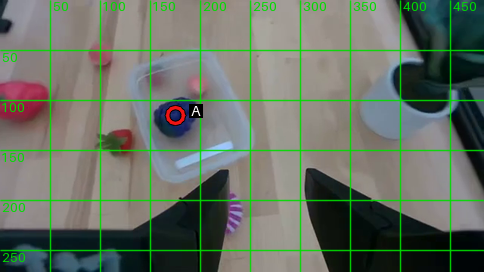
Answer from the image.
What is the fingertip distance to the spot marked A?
I'd put it at 22.2cm.
